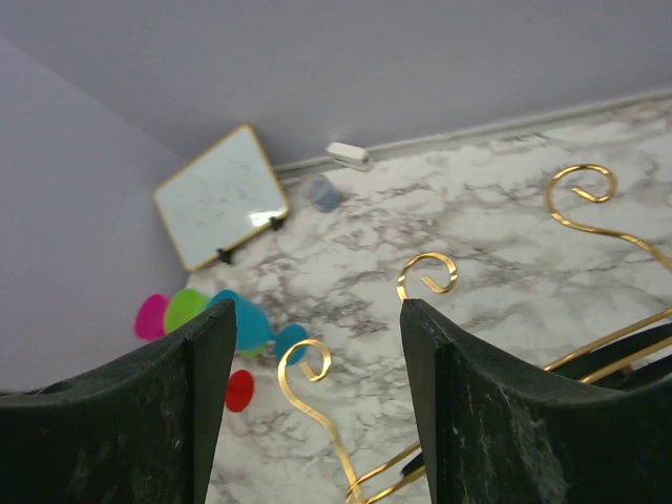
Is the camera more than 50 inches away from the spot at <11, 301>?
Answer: no
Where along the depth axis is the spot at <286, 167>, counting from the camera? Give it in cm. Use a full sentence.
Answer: From where the picture was taken, the spot at <286, 167> is about 95.2 centimetres away.
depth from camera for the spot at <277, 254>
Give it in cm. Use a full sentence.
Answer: The spot at <277, 254> lies at roughly 84.1 centimetres from the camera.
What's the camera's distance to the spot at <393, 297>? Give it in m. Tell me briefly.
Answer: The spot at <393, 297> is at a depth of 0.652 metres.
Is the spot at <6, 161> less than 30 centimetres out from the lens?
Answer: no
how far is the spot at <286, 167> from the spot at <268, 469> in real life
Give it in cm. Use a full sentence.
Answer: The direct distance between the spot at <268, 469> and the spot at <286, 167> works out to 62.0 centimetres.
